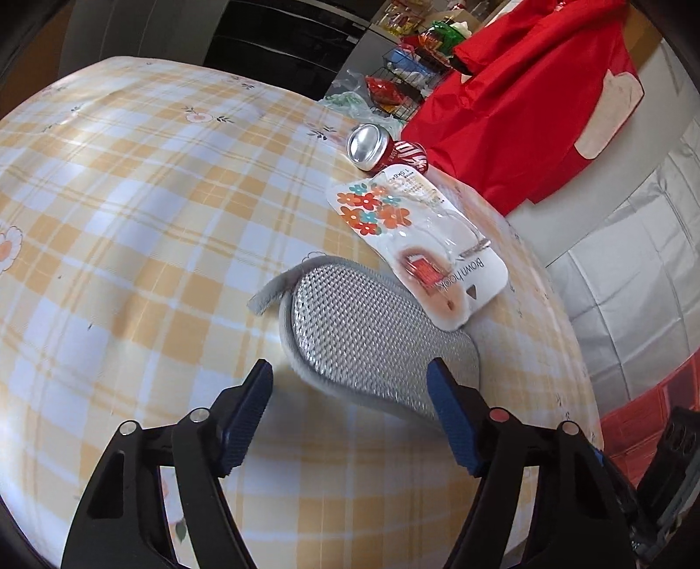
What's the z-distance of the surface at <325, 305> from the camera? 14.4 centimetres
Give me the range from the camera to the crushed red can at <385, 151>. 25.7 centimetres
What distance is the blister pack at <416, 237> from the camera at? 21.5 centimetres
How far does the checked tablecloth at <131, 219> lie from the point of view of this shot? 12.3 centimetres
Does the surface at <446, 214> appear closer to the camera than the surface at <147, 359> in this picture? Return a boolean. false
